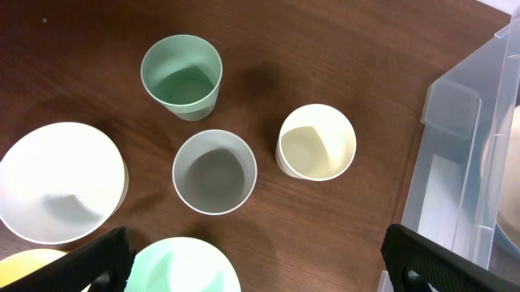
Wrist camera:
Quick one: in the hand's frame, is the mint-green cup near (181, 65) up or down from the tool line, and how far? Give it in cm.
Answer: 2.3cm up.
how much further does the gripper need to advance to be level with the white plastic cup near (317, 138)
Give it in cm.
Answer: 22.7cm.
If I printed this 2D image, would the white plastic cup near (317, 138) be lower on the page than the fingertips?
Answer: No.
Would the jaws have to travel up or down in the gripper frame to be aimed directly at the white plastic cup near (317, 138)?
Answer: Down.
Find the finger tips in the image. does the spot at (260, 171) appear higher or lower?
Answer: Higher.
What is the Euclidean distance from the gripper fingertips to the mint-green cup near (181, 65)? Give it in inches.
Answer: 10.3in.
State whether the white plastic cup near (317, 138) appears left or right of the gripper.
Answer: Right.
